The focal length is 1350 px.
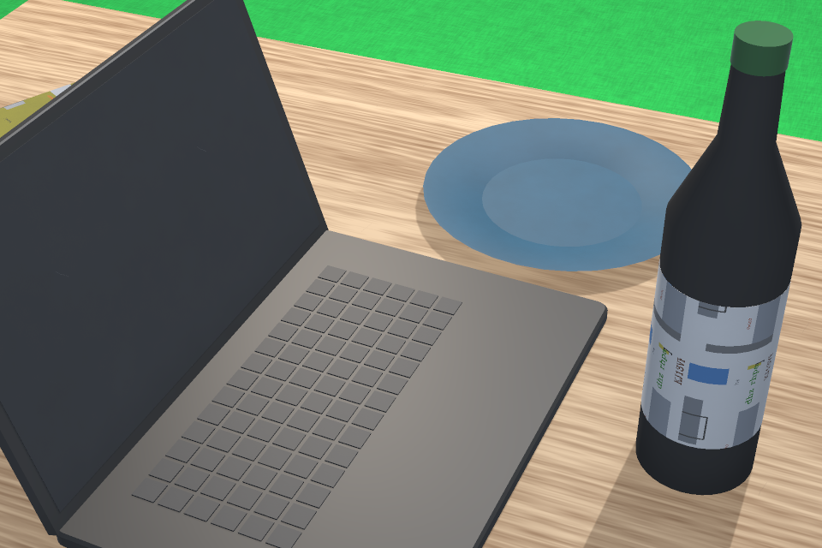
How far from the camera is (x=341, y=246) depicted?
1051mm

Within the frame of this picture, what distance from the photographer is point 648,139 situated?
1170 millimetres

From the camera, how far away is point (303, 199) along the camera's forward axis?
1041 mm

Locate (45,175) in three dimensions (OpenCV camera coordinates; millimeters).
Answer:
(-219, -59, 810)

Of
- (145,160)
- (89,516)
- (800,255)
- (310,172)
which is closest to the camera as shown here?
(89,516)

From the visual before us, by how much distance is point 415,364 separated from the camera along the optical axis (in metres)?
0.935

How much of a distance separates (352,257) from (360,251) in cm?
1.0

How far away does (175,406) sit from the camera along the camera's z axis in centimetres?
90.3

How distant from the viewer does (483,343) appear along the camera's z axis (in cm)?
95.5

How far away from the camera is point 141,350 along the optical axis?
0.880 metres

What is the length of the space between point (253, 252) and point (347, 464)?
201mm

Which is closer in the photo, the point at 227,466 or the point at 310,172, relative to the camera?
the point at 227,466

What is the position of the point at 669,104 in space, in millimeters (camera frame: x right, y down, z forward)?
(541, -356, 2838)

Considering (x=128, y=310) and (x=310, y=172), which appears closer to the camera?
(x=128, y=310)

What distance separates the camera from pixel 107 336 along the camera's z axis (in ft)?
2.798

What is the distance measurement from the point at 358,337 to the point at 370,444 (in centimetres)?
10.8

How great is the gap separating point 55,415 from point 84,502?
60 millimetres

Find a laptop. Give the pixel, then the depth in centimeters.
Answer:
(246, 327), 97.0 centimeters
